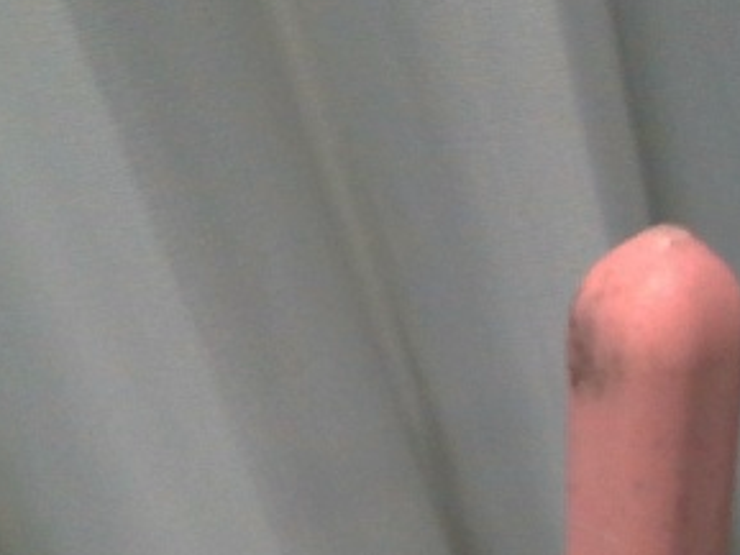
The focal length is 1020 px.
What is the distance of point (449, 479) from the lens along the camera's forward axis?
458 mm

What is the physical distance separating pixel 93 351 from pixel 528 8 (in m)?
0.198

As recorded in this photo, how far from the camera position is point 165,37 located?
14.01 inches

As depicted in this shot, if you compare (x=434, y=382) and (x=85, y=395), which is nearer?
(x=85, y=395)

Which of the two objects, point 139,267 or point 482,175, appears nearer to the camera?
point 139,267

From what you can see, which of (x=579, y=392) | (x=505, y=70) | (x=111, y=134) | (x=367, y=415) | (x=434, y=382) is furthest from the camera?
(x=434, y=382)

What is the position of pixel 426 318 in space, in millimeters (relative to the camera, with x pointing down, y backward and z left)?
(18, -433, -24)

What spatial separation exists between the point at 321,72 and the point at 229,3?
4.3 cm

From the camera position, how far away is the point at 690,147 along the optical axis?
43.0cm

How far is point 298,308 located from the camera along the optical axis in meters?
0.383

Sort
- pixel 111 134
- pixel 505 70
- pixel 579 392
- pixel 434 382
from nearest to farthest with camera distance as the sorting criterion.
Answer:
pixel 579 392, pixel 111 134, pixel 505 70, pixel 434 382

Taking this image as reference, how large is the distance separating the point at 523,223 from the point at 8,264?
7.45 inches

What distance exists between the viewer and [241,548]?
0.402 meters

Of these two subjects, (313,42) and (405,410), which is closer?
(313,42)

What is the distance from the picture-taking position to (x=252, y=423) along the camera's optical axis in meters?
0.384

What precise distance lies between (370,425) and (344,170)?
0.334ft

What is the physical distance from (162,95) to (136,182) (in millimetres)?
31

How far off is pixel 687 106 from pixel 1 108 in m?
0.263

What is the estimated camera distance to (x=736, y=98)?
0.417 meters

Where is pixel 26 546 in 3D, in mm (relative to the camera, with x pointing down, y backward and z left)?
(109, -416, 138)

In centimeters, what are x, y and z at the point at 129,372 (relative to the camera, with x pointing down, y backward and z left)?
(3.5, -38.0, 8.7)

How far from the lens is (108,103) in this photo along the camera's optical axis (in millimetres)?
347

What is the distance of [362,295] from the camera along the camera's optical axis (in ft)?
1.358
